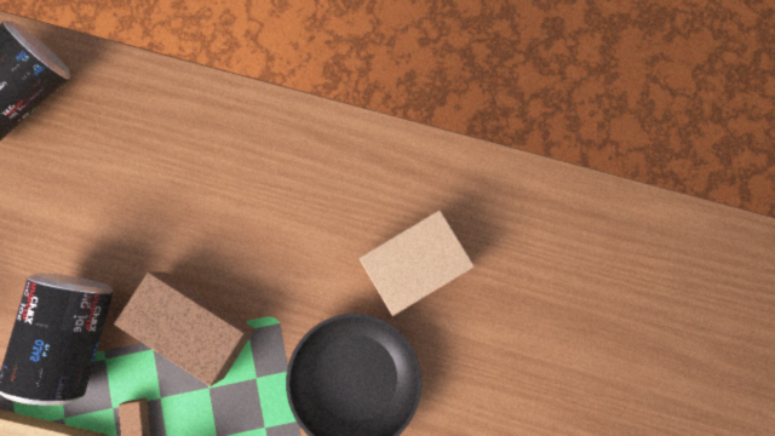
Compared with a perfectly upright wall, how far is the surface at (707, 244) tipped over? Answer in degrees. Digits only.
90

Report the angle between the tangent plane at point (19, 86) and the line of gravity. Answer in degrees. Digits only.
33

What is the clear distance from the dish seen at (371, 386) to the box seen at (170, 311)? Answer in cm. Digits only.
4.8

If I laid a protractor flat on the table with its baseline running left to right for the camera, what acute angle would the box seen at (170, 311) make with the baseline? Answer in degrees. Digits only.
31

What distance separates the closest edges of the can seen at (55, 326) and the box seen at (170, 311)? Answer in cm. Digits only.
1.6

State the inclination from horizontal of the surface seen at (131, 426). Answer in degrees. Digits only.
0

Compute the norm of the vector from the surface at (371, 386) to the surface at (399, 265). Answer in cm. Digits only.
12.8

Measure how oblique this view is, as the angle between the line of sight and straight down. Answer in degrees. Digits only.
6

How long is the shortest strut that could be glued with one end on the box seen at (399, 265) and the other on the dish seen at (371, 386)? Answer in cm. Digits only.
0.8

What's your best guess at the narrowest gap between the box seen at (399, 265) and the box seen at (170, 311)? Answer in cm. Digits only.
12.8

